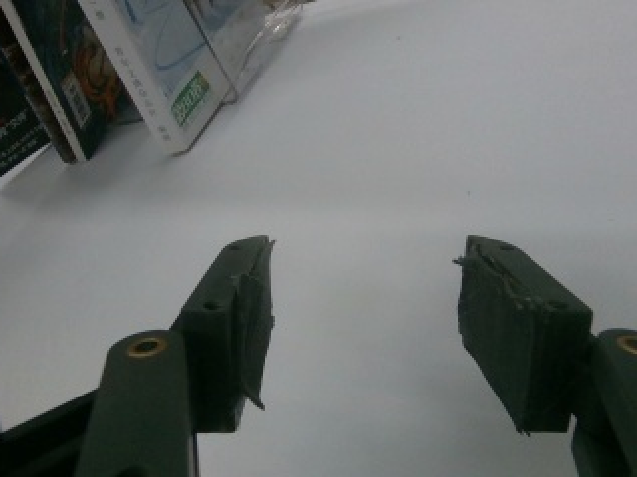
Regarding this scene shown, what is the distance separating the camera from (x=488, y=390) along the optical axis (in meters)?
0.12

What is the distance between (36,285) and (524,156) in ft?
0.85

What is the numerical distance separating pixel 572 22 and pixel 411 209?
0.488ft

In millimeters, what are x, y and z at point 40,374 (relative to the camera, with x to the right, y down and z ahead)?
(-124, 61, 194)

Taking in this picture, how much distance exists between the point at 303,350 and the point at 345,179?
0.09 m

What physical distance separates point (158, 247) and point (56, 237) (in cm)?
9.6

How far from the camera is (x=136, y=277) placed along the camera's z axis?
0.708 ft

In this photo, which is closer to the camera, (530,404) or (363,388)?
(530,404)

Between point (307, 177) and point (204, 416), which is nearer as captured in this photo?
point (204, 416)

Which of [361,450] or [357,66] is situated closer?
[361,450]

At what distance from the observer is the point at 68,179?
330mm

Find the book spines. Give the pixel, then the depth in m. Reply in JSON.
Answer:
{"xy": [40, 82], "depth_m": 0.285}

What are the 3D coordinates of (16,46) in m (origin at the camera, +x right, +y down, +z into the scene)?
(-0.184, -0.117, 0.266)

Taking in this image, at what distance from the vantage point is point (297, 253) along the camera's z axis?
184mm

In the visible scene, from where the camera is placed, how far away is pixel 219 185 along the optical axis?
0.24 meters

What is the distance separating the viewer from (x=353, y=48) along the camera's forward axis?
0.987ft

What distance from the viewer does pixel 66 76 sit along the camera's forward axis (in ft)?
0.99

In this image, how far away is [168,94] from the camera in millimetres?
263
